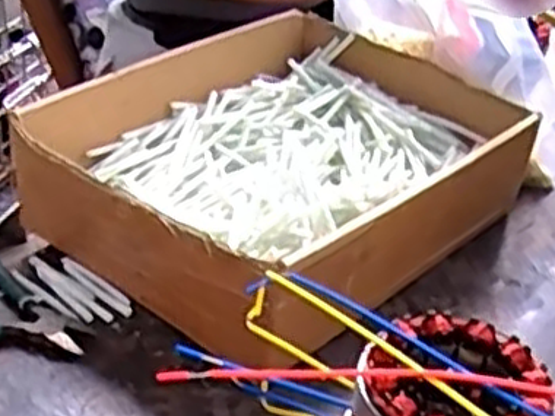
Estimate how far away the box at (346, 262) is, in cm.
68.3
